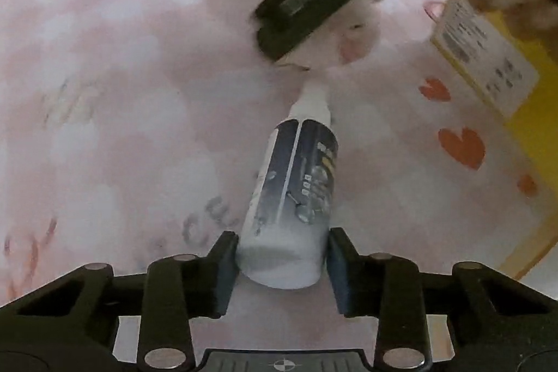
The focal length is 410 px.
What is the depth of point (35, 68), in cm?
22.2
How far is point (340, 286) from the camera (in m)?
0.108
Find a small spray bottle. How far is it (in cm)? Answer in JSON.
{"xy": [283, 238], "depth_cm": 12.8}
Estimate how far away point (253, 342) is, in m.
0.151
